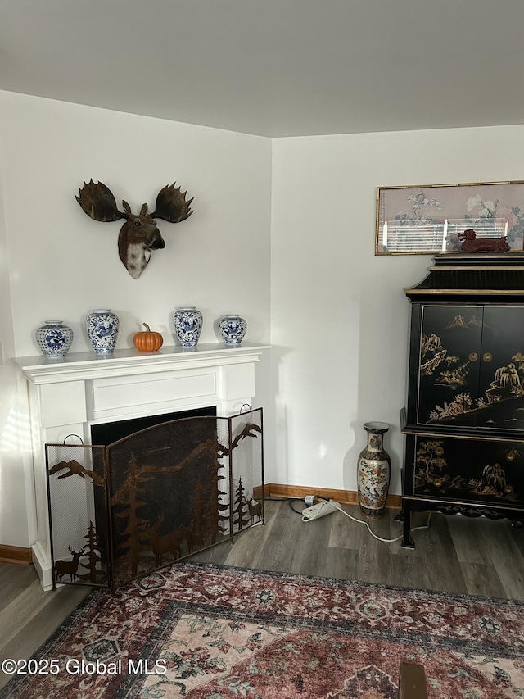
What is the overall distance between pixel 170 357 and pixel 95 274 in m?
0.64

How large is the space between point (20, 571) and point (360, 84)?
118 inches

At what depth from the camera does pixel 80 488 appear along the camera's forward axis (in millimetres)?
2434

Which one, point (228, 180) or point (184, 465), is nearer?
point (184, 465)

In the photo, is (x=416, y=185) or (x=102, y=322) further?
(x=416, y=185)

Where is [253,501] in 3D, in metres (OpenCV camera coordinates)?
(-0.05, 0.94, 3.11)

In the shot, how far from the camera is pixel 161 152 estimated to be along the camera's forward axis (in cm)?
293

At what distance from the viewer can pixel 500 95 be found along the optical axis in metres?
2.53

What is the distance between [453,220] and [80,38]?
225cm

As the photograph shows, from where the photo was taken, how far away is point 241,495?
9.74ft

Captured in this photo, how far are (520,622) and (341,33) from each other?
2575mm

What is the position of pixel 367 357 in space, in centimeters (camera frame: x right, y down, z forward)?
(70, 5, 334)

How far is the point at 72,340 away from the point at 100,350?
172mm

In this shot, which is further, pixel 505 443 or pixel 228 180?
pixel 228 180

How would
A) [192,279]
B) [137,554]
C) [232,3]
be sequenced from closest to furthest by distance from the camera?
1. [232,3]
2. [137,554]
3. [192,279]

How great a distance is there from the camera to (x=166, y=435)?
8.59ft

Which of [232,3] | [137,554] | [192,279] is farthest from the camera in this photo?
[192,279]

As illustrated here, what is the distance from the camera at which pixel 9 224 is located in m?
2.53

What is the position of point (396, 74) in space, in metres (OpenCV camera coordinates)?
(0.62, -1.25, 2.29)

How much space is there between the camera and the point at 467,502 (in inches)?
109

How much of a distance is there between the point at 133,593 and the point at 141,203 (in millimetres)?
2073

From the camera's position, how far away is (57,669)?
6.43 feet

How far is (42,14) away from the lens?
1.79m
